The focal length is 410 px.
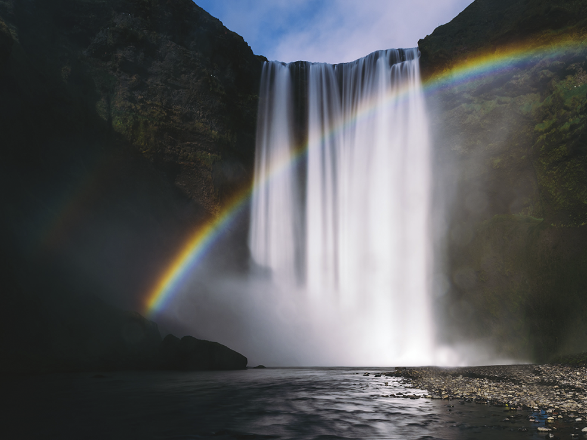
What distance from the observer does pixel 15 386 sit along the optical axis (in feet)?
45.4

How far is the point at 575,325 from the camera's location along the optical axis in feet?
64.0

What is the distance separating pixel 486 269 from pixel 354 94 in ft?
57.7

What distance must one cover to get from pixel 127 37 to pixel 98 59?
8.54ft

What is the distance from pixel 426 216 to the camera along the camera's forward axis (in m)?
29.6

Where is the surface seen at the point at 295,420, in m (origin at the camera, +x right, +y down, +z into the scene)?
(0.05, 4.17, 8.38)

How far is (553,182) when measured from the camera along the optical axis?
22629 mm

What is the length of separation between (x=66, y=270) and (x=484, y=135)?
27426mm

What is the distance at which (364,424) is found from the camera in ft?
25.5

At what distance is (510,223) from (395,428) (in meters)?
20.7

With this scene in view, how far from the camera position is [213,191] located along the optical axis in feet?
99.6

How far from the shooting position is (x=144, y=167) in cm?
2856

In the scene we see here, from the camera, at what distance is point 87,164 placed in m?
26.7

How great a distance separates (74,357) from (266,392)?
1203cm

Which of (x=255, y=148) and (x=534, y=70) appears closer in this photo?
(x=534, y=70)

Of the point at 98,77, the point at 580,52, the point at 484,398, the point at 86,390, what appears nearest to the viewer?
the point at 484,398

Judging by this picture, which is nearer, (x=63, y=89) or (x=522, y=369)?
(x=522, y=369)

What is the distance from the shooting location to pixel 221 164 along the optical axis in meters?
30.7

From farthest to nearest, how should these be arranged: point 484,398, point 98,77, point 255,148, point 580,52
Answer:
1. point 255,148
2. point 98,77
3. point 580,52
4. point 484,398

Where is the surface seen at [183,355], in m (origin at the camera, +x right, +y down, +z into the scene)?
(-6.09, 7.49, 22.55)

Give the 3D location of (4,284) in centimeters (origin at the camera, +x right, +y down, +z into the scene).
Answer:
(-1260, 280, 1793)

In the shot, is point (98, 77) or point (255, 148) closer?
point (98, 77)

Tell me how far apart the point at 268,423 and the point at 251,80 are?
30358 mm
